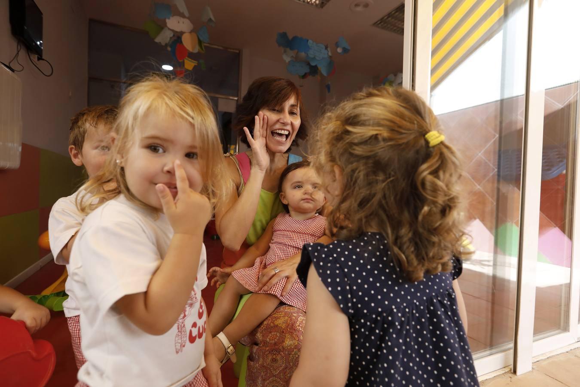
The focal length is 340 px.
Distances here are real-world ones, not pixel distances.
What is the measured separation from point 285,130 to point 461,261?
3.13ft

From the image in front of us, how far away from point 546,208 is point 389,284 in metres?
1.86

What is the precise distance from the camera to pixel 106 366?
64cm

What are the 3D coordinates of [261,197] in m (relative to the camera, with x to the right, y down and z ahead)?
(-0.14, 0.02, 1.68)

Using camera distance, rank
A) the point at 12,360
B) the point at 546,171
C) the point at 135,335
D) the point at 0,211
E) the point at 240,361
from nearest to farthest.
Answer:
the point at 135,335
the point at 12,360
the point at 240,361
the point at 546,171
the point at 0,211

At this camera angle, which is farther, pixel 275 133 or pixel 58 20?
pixel 58 20

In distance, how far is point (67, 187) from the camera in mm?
4410

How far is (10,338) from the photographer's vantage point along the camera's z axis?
1046 mm

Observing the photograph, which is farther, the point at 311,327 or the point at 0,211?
the point at 0,211

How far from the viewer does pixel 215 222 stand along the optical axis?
152 cm

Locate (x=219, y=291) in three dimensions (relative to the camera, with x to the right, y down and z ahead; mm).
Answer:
(-330, 461, 1613)

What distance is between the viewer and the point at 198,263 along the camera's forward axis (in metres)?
0.63

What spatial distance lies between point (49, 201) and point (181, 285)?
380 centimetres

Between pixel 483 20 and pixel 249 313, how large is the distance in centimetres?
183

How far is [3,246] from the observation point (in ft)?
8.34

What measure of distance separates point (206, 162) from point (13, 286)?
2.88 metres

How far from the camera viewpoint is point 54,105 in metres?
3.80

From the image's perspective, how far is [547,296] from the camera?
2.10 m

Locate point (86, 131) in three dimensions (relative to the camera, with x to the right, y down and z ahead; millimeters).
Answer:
(-703, -214, 1185)

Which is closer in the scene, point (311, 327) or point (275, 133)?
point (311, 327)

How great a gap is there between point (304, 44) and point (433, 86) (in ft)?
8.10

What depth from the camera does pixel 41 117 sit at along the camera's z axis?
11.0 ft

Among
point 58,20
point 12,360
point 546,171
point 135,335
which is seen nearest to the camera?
point 135,335
